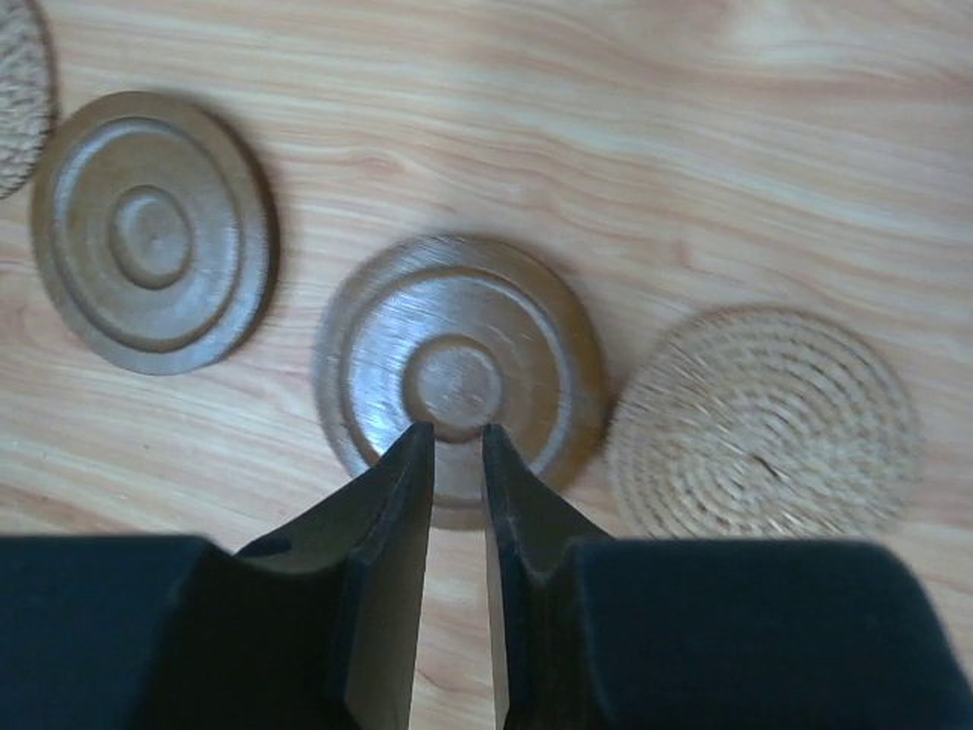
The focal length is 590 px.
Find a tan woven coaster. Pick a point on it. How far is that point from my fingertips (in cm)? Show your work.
Where the fingertips would meet: at (456, 439), depth ≈ 14.9 cm
Tan woven coaster: at (765, 425), depth ≈ 20.0 cm
Ahead = object depth - fingertip depth = 20.0 - 14.9 = 5.1 cm
Right of the fingertips ≈ 10.3 cm
Down from the fingertips ≈ 0.2 cm
Distance = √(ahead² + right² + down²) = √(5.1² + 10.3² + 0.2²) = 11.5 cm
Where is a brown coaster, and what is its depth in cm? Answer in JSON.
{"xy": [453, 333], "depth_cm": 21.2}
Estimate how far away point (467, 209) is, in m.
0.21
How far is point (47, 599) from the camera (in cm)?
3.1
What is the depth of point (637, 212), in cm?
19.7
